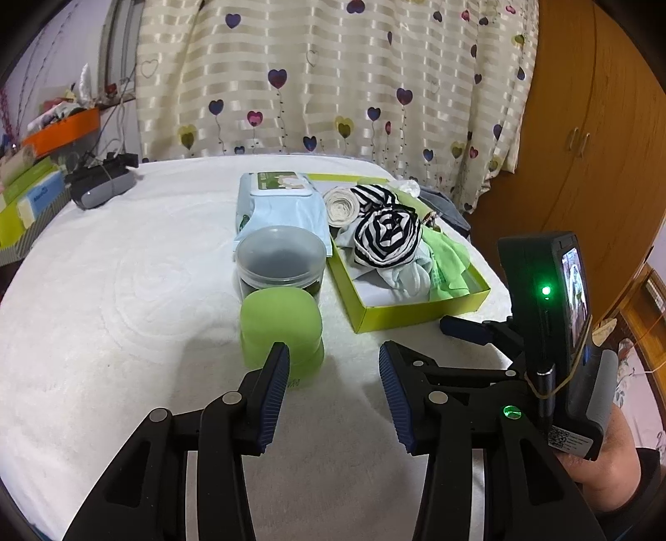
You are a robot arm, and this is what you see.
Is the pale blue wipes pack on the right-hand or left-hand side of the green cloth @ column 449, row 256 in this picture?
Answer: left
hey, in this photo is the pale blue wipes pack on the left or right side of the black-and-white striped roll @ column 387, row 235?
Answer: left
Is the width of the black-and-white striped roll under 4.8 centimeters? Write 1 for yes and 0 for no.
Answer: 0
